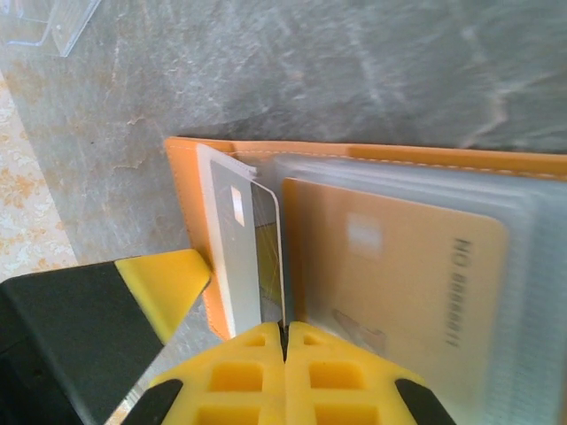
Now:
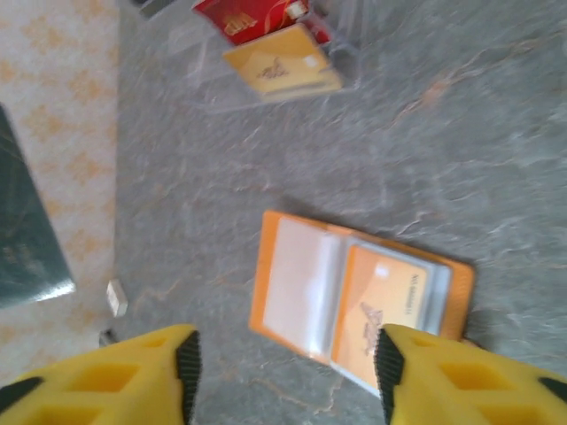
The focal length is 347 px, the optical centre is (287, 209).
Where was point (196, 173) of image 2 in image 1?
[93, 156]
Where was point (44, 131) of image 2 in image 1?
out of view
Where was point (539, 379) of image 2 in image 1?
on the gripper
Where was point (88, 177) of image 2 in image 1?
[18, 198]
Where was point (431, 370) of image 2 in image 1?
on the gripper
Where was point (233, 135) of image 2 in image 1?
[99, 75]
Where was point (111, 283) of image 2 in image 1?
hidden
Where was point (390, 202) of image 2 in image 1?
[394, 91]
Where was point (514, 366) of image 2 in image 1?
on the gripper
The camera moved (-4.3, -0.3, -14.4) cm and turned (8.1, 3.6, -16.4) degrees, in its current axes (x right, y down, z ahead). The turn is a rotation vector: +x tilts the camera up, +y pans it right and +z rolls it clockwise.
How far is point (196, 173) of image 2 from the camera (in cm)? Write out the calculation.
Same point in image 1: (93, 156)
Lens distortion: small
Corrected for the turn = (93, 156) rotated by (-8.1, -3.6, 16.4) degrees = (85, 148)
Parallax in x = 85 - 196 = -111 px
Pixels from centre = 85 - 287 = -202 px
Depth = (focal length * move right - pixels from centre * move ahead) / parallax = (347 * (-4.3) - (-202) * (-14.4)) / (-111) = (-1492.1 - 2908.8) / (-111) = -4400.9 / (-111) = 39.6 cm
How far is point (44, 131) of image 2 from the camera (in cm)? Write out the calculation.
Same point in image 1: out of view, so can't triangulate
Depth by eye ~ 55.0 cm
